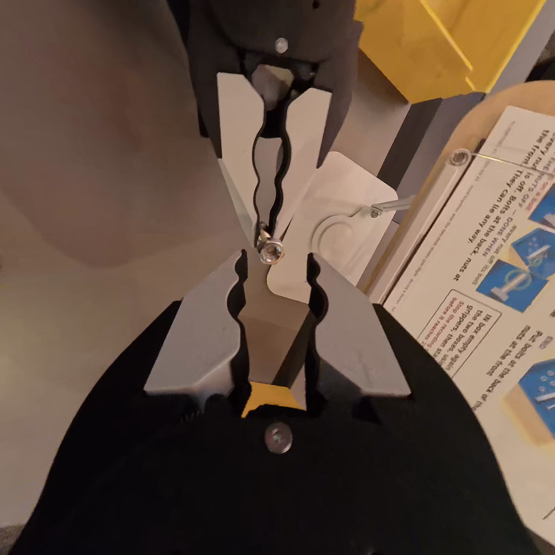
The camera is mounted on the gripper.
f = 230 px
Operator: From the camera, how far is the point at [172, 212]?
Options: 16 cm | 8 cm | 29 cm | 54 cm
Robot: 29 cm
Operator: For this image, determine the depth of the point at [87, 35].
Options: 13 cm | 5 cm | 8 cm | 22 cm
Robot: 22 cm
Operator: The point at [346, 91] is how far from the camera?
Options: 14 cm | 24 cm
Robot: 14 cm
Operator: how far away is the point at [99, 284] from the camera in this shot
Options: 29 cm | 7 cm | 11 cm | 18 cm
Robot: 29 cm
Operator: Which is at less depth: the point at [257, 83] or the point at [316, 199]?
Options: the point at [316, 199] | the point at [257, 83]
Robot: the point at [257, 83]
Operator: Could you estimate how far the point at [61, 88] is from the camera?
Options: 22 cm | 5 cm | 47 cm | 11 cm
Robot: 22 cm
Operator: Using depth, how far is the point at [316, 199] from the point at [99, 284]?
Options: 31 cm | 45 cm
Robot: 31 cm
